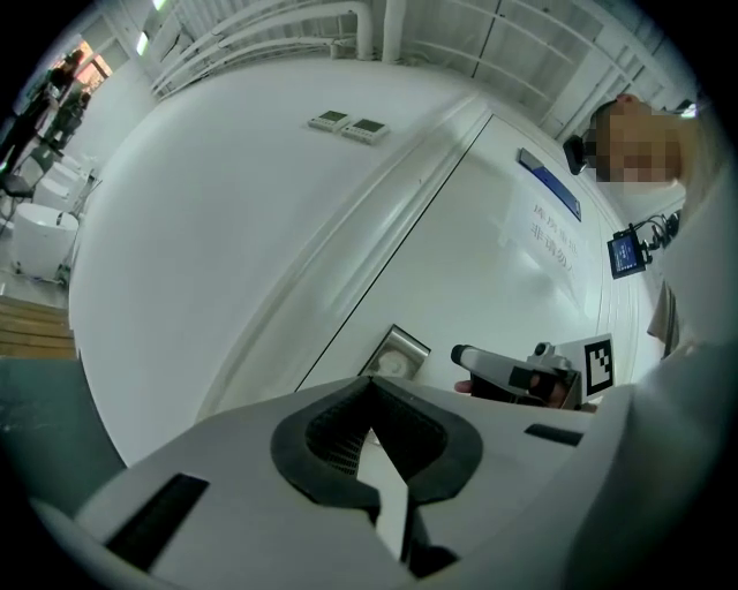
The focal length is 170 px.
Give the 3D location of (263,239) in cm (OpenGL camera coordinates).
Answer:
(-17.5, 9.3, -26.4)

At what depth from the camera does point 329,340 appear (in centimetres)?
24.3

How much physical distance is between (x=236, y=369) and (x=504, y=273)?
0.465 metres

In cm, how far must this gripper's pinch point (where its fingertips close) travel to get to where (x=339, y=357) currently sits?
14.3

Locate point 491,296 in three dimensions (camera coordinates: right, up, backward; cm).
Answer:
(21.1, -0.5, -26.0)

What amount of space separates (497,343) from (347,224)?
31.0 centimetres

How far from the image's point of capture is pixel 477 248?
276 mm

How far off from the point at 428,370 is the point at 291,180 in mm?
415

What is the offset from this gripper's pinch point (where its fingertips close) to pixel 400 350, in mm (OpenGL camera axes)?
(40, -28, -129)

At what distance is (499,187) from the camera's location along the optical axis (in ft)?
1.006

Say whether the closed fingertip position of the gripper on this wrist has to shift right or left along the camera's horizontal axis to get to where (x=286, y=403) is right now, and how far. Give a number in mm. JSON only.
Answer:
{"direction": "left", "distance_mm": 43}

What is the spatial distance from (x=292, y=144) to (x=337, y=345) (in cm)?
44.8

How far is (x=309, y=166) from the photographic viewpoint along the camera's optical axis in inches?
11.72

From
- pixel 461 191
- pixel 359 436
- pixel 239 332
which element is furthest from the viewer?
pixel 461 191

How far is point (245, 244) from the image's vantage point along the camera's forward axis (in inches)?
10.32

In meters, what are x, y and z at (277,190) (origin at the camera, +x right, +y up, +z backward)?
(-0.172, 0.198, -0.286)

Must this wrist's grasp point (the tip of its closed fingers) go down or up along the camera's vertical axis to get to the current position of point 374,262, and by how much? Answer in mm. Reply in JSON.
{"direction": "up", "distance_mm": 101}

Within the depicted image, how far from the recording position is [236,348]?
21.3 cm

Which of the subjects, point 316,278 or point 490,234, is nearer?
point 316,278

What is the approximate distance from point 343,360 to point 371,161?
0.354 m

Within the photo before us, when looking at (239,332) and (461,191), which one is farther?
(461,191)

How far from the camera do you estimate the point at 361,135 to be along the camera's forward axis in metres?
0.309

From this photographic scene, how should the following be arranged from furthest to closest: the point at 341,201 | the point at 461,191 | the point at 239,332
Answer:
the point at 461,191 > the point at 341,201 > the point at 239,332

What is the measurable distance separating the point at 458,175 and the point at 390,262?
0.861 ft

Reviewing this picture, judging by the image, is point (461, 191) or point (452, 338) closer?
point (452, 338)

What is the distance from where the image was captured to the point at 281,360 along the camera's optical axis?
0.737 feet

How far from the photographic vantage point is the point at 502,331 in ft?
0.817
